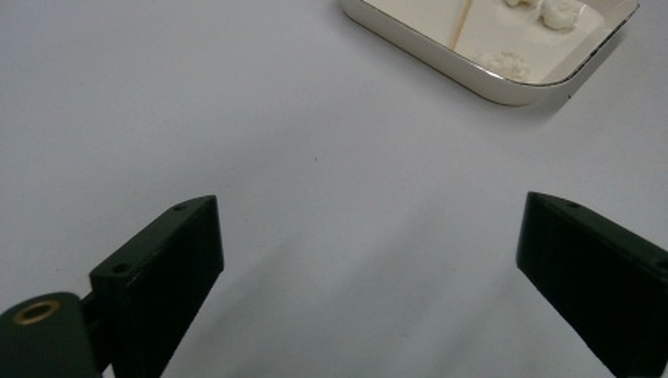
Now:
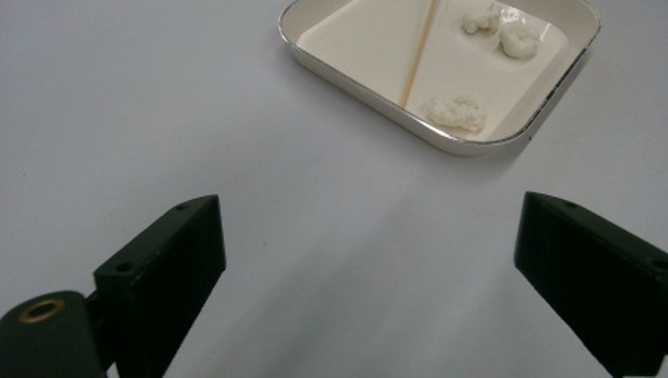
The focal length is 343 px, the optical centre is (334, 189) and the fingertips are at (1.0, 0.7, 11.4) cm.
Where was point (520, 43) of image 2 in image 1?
[561, 14]
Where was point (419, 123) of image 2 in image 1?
[469, 64]
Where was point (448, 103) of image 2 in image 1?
[494, 54]
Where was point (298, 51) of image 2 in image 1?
[351, 0]
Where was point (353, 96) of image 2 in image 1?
[402, 45]
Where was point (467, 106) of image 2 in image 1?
[512, 58]
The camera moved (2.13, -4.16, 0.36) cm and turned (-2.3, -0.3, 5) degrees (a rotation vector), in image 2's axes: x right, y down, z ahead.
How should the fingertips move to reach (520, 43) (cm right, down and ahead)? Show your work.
In image 1: (561, 14)
Lens distortion: small
Without the rotation = (561, 14) rotated by (2.3, 0.3, -5) degrees = (552, -24)
Parallax in y = -24 - 43 = -67 px
Pixels from centre = -24 - 189 = -213 px
Depth = (focal length * move down - pixels from centre * move ahead) / parallax = (343 * (-4.16) - (-213) * 0.36) / (-67) = (-1426.88 - (-76.68)) / (-67) = -1350.2 / (-67) = 20.2 cm
Right of the camera = (x - centre x) * depth / focal length = (520 - 334) * 20.2 / 343 = 11.0 cm
Down from the camera = (y - centre y) * depth / focal length = (43 - 189) * 20.2 / 343 = -8.6 cm
Offset = (right, down, depth) - fingertips = (11.0, -8.6, 20.2) - (1.0, 0.7, 11.4) = (10.0, -9.3, 8.8) cm
Would closing now pinch that exact spot? no
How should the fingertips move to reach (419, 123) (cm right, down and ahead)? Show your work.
In image 1: (469, 64)
Lens distortion: small
Without the rotation = (469, 64) rotated by (2.3, 0.3, -5) degrees = (461, 36)
Parallax in y = 36 - 123 = -87 px
Pixels from centre = 36 - 189 = -153 px
Depth = (focal length * move down - pixels from centre * move ahead) / parallax = (343 * (-4.16) - (-153) * 0.36) / (-87) = (-1426.88 - (-55.08)) / (-87) = -1371.8 / (-87) = 15.8 cm
Right of the camera = (x - centre x) * depth / focal length = (419 - 334) * 15.8 / 343 = 3.9 cm
Down from the camera = (y - centre y) * depth / focal length = (123 - 189) * 15.8 / 343 = -3.0 cm
Offset = (right, down, depth) - fingertips = (3.9, -3.0, 15.8) - (1.0, 0.7, 11.4) = (2.9, -3.7, 4.4) cm
Would closing now pinch that exact spot? no
